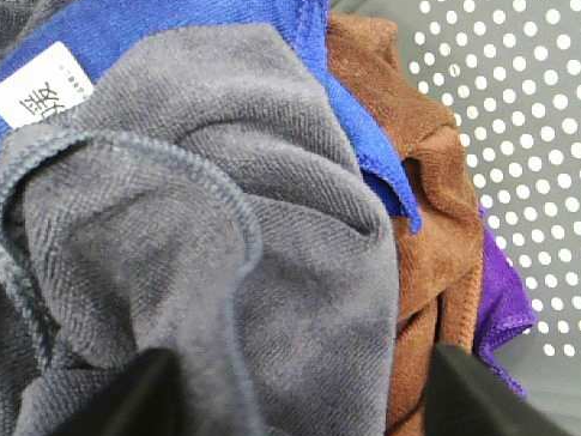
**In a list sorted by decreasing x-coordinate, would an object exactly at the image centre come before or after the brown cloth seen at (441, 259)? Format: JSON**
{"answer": "after"}

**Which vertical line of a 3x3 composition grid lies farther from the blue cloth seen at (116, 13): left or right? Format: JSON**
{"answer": "right"}

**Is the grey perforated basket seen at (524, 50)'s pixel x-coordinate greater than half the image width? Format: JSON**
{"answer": "yes"}

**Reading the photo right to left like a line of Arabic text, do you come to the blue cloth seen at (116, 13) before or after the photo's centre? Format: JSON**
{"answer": "after"}

